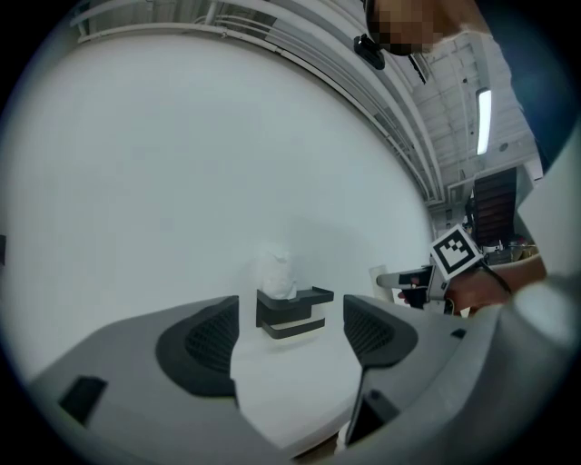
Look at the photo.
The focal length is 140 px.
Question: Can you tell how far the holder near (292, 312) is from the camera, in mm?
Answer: That's 336 millimeters.

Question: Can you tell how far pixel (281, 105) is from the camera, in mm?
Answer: That's 464 millimeters.

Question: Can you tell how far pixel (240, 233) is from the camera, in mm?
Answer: That's 306 millimeters.

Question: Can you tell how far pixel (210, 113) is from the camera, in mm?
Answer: That's 302 millimeters.

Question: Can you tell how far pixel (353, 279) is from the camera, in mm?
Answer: That's 487 millimeters.

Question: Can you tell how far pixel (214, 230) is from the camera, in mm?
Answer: That's 278 millimeters.

